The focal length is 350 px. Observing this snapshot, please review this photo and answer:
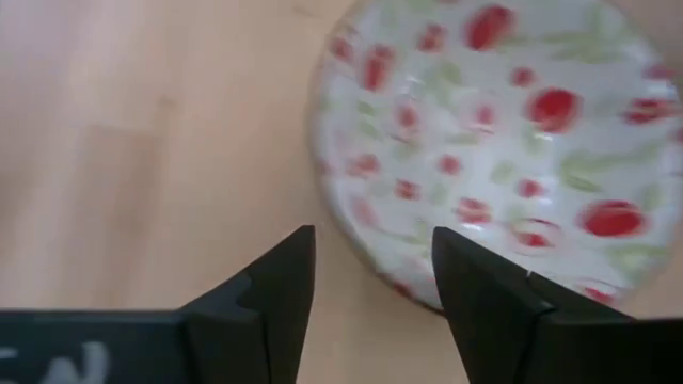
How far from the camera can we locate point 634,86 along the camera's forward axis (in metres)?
0.119

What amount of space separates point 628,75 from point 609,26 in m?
0.018

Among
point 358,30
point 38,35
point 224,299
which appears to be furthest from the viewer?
point 38,35

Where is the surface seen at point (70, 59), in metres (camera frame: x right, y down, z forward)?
(-0.119, -0.059, 0.152)

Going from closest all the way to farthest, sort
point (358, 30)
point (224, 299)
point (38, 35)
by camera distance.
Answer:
point (224, 299) < point (358, 30) < point (38, 35)

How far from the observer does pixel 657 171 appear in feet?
0.370

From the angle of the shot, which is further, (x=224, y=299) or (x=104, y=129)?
(x=104, y=129)

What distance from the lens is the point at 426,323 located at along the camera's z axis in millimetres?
151

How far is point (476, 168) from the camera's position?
0.497 feet

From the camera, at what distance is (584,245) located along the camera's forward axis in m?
0.120

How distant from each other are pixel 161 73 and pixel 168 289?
9.5 cm

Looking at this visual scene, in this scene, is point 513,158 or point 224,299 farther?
point 513,158

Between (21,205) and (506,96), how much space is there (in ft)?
0.682

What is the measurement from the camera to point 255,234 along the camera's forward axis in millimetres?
148

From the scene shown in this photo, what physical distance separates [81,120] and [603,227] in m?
0.210

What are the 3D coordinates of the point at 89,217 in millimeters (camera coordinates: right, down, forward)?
(-104, 11, 142)

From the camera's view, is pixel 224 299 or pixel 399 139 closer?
pixel 224 299

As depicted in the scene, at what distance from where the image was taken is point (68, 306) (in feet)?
0.444

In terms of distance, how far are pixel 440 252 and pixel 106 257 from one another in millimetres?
131

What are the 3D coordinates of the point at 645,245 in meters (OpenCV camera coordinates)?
(0.096, 0.017, 0.108)

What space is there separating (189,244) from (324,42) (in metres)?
0.111

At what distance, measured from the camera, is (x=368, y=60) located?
0.123 m

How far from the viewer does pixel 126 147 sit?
0.485 ft
